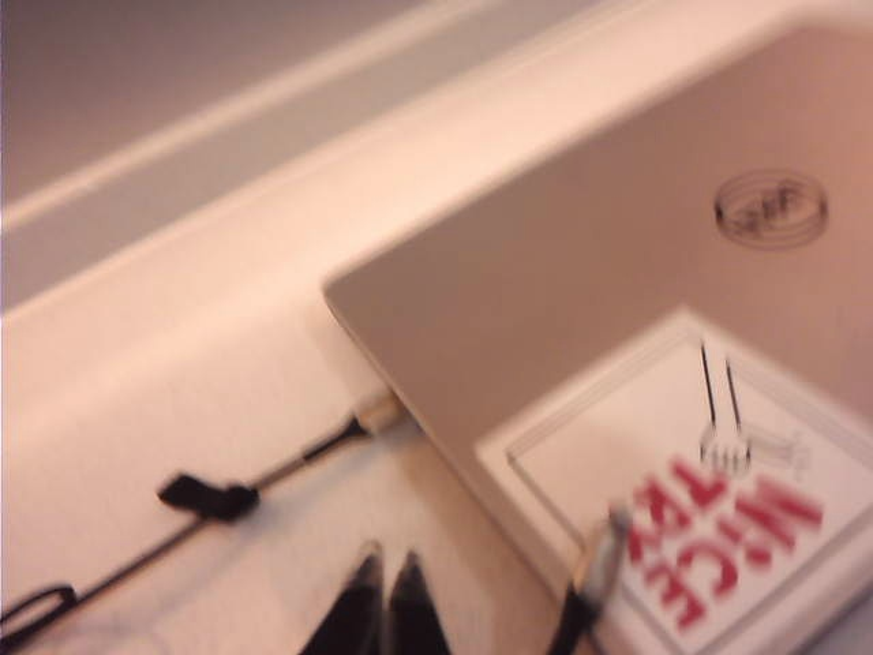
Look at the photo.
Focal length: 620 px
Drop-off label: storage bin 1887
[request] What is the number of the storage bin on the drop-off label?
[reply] The storage bin number is 1887.
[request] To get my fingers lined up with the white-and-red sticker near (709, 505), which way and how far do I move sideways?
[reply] Just about 0.080 m right.
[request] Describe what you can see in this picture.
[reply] A blurry view shows a closed laptop with stickers or markings on its lid, resting on a pale surface with a dark cable plugged into its side.
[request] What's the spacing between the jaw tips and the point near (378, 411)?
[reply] Looks like 0.140 m.
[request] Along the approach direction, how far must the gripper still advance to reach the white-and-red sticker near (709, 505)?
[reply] I'd say 0.060 m.
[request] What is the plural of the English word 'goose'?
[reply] The plural of 'goose' is 'geese'.
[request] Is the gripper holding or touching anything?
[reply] No, the dark gripper tips at the bottom edge don't appear to be holding anything.
